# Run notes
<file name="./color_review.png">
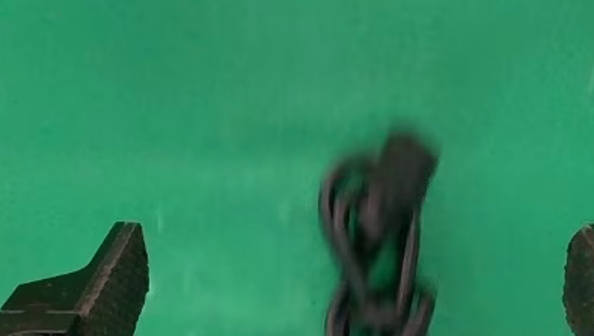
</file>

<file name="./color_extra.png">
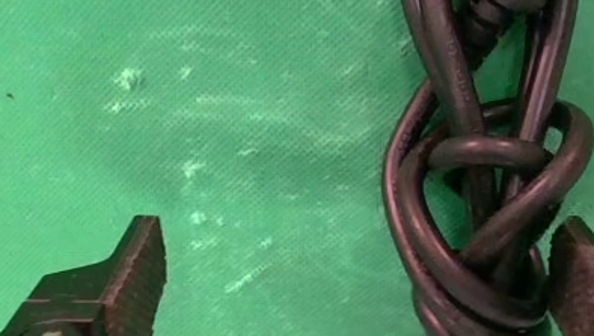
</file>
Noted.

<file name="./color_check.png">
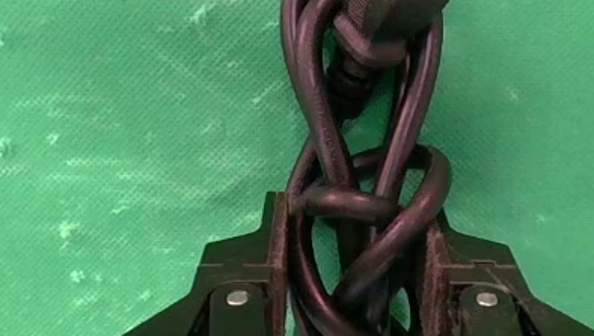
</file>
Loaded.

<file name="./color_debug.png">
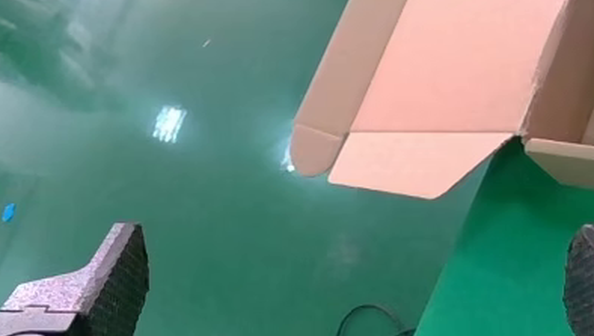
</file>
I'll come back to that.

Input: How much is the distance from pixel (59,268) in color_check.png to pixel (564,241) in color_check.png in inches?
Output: 6 in.
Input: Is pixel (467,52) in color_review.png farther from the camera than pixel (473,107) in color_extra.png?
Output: Yes.
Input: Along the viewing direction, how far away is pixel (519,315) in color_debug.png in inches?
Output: 13 in.
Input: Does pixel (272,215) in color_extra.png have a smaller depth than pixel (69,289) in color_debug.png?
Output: No.
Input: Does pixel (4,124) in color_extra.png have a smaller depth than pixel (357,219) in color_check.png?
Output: No.
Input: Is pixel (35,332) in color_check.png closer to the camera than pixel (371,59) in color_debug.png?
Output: Yes.
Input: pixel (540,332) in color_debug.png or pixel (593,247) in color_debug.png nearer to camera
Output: Pixel (593,247) in color_debug.png.
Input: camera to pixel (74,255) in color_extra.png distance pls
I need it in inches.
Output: 8 in.
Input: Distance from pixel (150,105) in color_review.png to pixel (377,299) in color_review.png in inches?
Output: 5 in.
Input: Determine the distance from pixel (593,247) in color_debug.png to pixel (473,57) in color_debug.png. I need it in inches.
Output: 12 in.
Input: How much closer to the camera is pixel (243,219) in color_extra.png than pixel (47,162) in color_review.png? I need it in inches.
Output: 4 in.
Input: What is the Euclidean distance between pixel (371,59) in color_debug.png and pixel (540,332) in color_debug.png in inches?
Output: 10 in.
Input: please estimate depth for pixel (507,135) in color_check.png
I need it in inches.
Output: 7 in.
